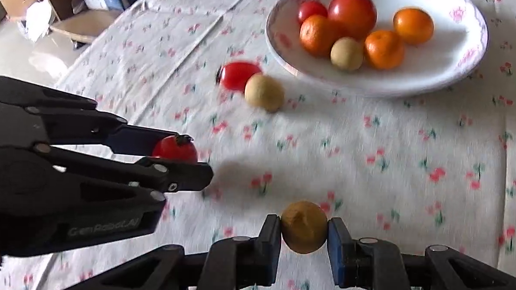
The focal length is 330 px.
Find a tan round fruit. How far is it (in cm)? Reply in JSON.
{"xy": [303, 227], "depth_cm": 13.6}
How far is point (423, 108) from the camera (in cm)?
22.2
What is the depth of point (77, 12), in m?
0.764
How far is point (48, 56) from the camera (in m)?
1.147
